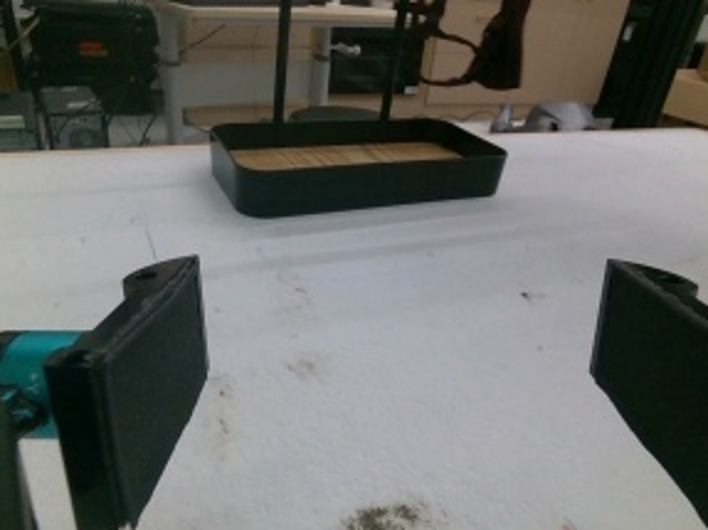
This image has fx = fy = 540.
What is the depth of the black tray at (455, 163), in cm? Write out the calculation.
Physical span ≈ 19.9 cm
Opposite edges: (214, 171), (505, 160)
Apparent span = √((505 - 214)² + (171 - 160)²) = 291 px
Depth = focal length × physical span / apparent span = 540 × 19.9 / 291 = 36.9 cm
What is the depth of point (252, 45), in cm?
234.6
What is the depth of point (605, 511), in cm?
16.9
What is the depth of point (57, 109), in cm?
151.6
